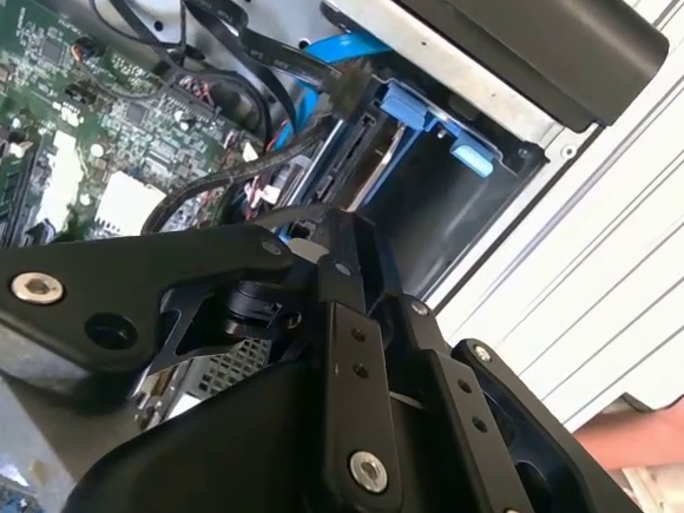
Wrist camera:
Say whether the disk located at (347, 171) sits closer to the lens than the surface at (629, 131) does. Return a boolean. -> True
Given the surface at (669, 284) and the surface at (228, 504), return the one closer to the camera. -> The surface at (228, 504).
closer to camera: the surface at (471, 460) or the surface at (668, 444)? -> The surface at (471, 460).
So how far away from us is the surface at (86, 413) in this picture? -> ~6.6 centimetres.
